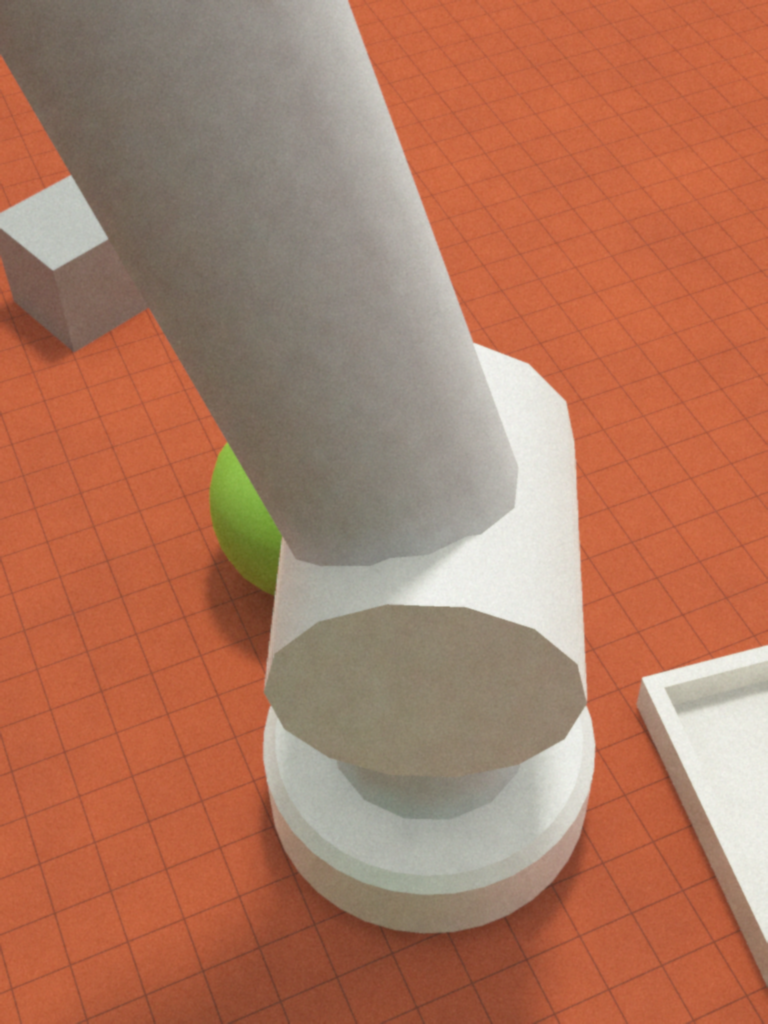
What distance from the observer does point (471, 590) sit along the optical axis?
1.055 feet

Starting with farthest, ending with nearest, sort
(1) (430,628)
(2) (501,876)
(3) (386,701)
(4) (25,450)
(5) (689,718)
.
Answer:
(4) (25,450)
(5) (689,718)
(2) (501,876)
(3) (386,701)
(1) (430,628)

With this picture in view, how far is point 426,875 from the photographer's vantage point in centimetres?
41.2

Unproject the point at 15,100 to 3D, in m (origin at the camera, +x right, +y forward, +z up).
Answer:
(-0.185, 0.719, 0.206)

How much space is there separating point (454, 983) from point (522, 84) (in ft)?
1.515

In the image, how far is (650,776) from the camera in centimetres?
47.0

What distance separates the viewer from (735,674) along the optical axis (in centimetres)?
47.9

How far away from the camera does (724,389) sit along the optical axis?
58.1 centimetres

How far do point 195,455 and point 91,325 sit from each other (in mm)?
82

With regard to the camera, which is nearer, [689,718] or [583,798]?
[583,798]

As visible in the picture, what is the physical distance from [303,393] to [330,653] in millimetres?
75

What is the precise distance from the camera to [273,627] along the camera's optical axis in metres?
0.354

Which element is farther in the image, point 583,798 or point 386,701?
point 583,798

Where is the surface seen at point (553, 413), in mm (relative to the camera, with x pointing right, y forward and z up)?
(45, 378, 26)

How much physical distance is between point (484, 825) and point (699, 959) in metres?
0.078

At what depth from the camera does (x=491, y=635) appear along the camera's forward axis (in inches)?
12.84

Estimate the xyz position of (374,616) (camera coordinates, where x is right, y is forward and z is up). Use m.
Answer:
(-0.002, 0.323, -0.024)

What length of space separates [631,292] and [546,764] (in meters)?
0.259

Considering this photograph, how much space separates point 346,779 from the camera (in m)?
0.432

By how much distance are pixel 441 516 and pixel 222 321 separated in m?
0.076

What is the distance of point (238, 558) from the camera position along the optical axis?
0.486 m

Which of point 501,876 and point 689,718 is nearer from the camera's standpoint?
point 501,876

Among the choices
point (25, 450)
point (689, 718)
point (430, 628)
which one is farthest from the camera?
point (25, 450)
